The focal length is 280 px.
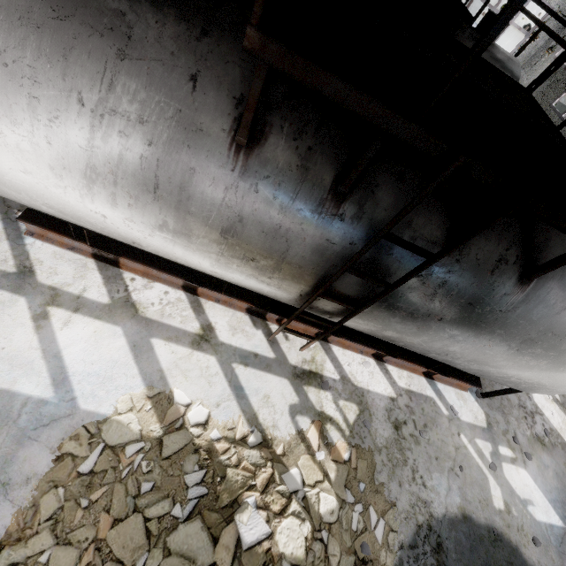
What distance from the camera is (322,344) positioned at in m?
5.48

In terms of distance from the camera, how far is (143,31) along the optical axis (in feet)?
7.53

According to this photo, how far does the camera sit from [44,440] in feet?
11.0

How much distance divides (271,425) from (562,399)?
821 cm

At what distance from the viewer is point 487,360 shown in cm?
423

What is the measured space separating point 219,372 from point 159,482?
155 centimetres

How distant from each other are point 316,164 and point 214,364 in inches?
132

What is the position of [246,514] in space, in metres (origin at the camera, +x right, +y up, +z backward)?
(-0.42, -2.64, -3.23)

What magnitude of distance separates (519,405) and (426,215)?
21.9 feet

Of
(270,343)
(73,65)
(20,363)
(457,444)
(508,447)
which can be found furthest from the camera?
(508,447)

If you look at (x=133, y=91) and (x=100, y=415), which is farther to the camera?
(x=100, y=415)

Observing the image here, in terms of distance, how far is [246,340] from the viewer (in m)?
4.93

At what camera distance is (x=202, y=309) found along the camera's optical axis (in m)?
4.89

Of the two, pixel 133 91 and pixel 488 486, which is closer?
pixel 133 91

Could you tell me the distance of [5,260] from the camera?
412 cm

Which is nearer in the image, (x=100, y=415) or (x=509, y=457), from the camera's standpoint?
(x=100, y=415)

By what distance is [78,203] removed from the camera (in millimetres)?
3066

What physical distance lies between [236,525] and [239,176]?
374cm

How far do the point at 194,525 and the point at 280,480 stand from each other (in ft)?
3.79

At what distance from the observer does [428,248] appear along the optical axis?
10.2 ft

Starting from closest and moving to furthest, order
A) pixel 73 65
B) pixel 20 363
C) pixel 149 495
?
1. pixel 73 65
2. pixel 149 495
3. pixel 20 363

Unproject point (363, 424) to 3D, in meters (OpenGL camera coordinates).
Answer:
(1.43, -2.50, -5.01)

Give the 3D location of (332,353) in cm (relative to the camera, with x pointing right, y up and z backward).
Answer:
(97, -136, -548)
